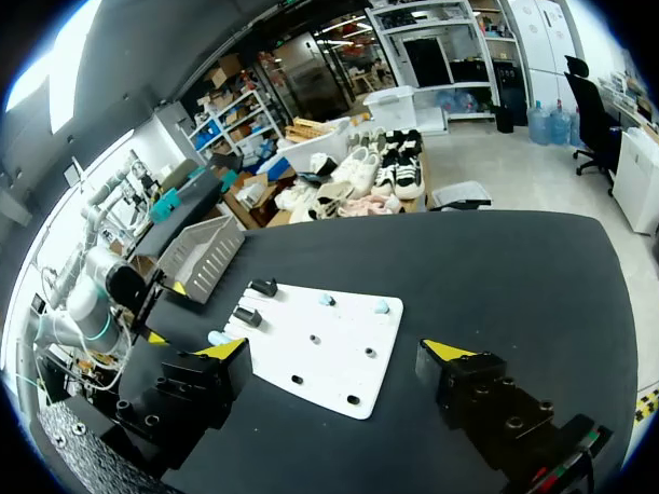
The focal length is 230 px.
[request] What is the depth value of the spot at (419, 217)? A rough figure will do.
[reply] 38 cm
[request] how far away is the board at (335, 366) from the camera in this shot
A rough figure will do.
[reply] 25 cm
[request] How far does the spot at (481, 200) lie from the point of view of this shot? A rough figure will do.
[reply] 117 cm
